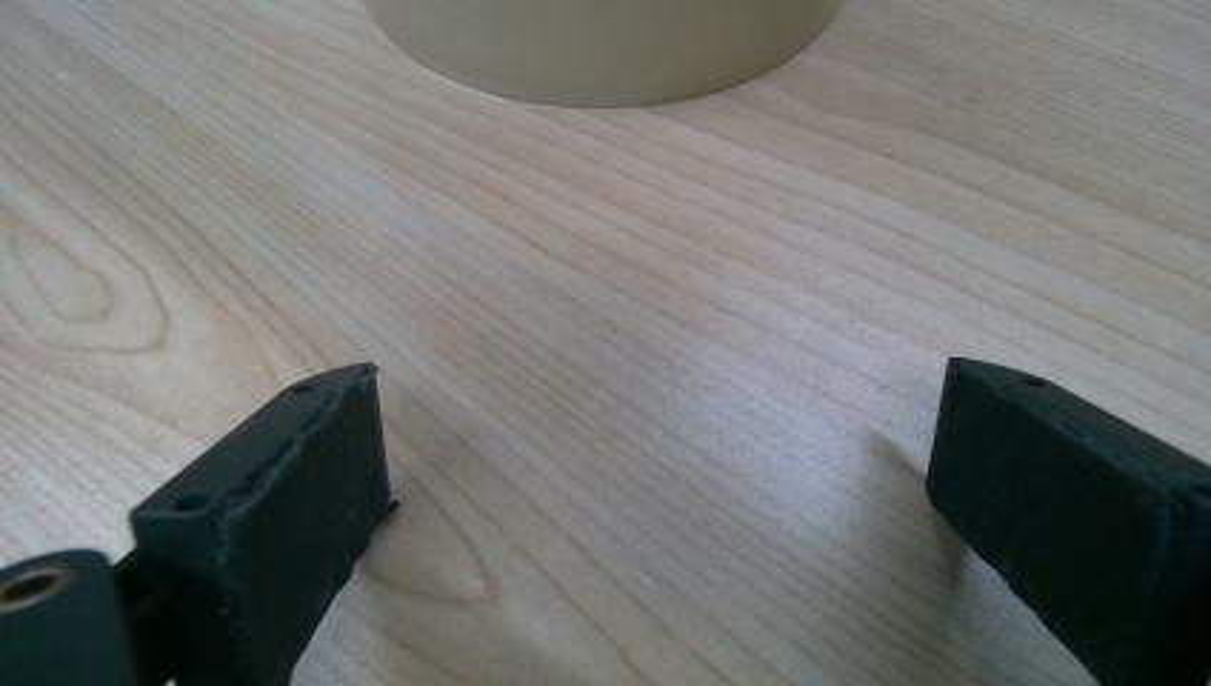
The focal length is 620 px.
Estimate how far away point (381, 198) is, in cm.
12.8
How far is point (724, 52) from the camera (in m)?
0.134
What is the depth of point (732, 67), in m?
0.138
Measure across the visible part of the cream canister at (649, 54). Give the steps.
Physical size ≈ 9.2 cm
Opposite edges: (406, 54), (798, 54)
Size in pixels = 798 - 406 = 392 px
